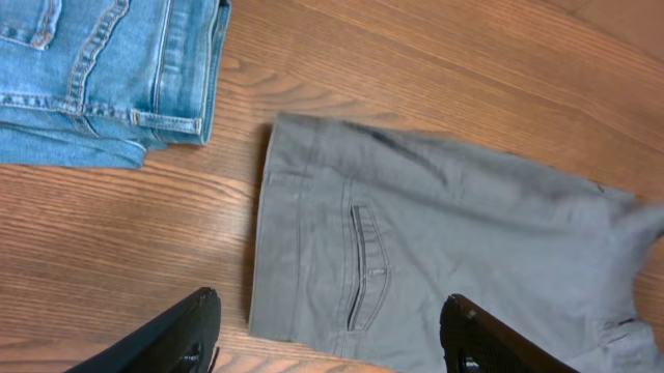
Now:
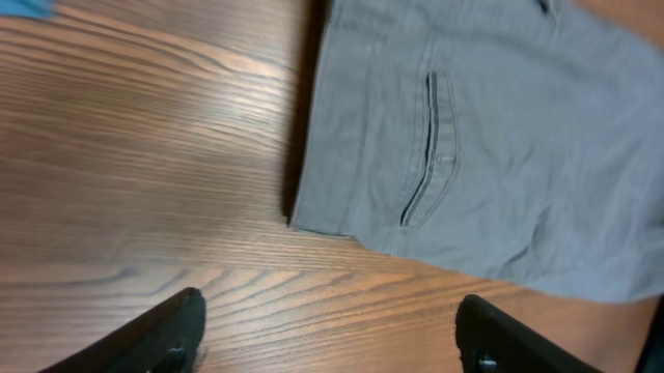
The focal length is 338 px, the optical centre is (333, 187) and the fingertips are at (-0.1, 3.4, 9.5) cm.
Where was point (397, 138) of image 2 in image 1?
[330, 258]
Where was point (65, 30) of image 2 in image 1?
[147, 174]
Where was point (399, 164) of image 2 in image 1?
[336, 278]
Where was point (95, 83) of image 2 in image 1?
[159, 206]
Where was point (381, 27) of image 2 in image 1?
[303, 181]
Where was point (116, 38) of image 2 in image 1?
[177, 178]
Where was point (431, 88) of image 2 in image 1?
[355, 217]
